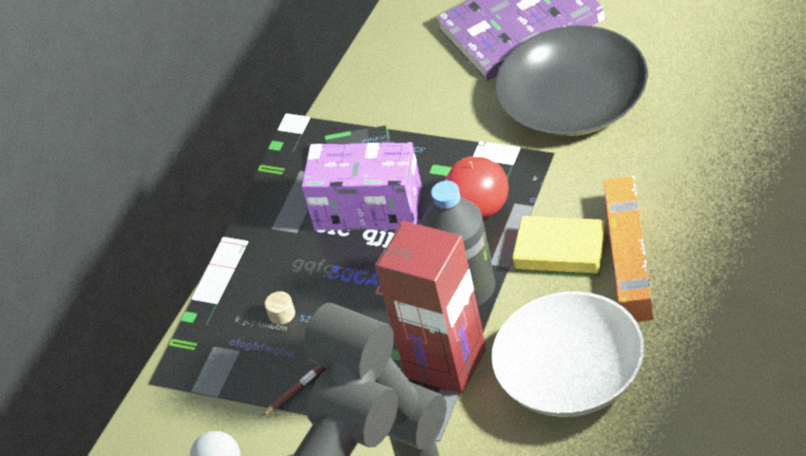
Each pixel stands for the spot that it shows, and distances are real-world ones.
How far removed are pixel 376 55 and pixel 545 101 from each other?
0.252 meters

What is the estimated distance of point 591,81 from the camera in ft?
8.745

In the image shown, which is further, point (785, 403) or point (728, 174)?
point (728, 174)

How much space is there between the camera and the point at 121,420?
243.4 centimetres

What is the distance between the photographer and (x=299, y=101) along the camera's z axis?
11.041 ft

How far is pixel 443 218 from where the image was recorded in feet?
7.750

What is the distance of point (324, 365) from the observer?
200.2 cm

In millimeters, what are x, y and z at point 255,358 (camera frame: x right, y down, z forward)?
(-174, 154, 2459)

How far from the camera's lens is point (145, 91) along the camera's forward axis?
9.614 ft

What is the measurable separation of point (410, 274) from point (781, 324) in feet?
1.460

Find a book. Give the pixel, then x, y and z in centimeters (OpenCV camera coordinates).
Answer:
(508, 26), at (13.8, -26.3, 272.9)

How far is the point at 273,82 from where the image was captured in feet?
10.722

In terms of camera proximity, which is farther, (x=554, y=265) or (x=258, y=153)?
(x=258, y=153)

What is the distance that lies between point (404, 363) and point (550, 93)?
0.469 metres

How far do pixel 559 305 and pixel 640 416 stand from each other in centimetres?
16.6

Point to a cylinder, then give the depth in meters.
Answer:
[279,308], 2.471 meters

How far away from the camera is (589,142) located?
2601 millimetres

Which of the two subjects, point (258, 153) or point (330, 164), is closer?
point (330, 164)

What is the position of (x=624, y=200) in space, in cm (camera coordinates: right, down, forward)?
(26.2, -3.2, 247.4)
